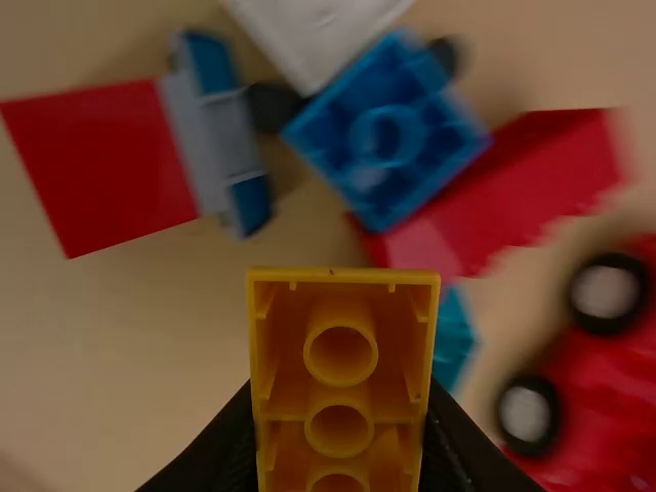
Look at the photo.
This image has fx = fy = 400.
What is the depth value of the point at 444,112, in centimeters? 9.3
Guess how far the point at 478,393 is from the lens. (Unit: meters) 0.149
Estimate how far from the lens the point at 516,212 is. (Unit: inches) 3.9
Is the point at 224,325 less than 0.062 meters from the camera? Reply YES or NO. NO
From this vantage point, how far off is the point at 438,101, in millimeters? 92
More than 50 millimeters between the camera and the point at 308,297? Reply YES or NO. YES
